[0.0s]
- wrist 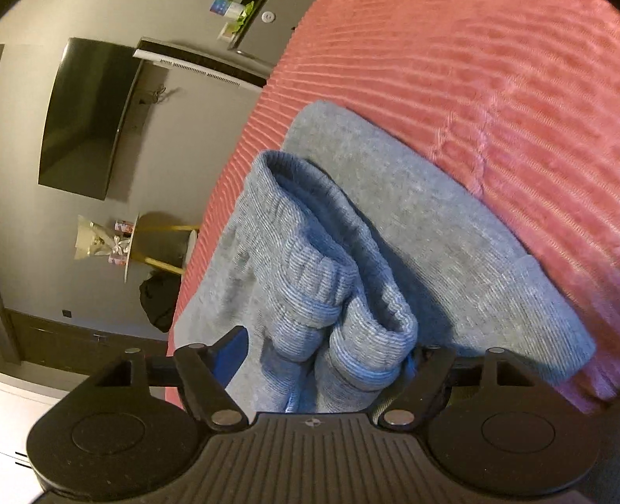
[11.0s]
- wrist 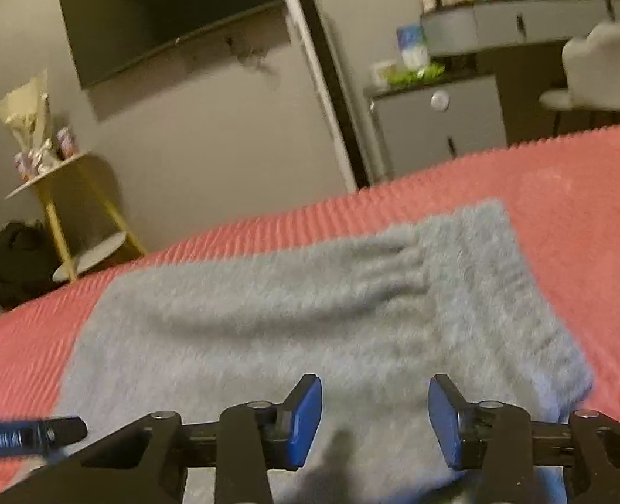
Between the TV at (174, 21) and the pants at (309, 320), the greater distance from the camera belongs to the TV.
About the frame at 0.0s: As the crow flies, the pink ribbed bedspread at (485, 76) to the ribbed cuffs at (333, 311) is 0.17 m.
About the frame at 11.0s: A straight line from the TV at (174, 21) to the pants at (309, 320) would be 1.73 m long.
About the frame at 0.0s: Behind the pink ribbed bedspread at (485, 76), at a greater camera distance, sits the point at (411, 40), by 0.06 m.
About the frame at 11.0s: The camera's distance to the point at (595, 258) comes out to 0.26 m.
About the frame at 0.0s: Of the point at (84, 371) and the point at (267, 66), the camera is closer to the point at (267, 66).
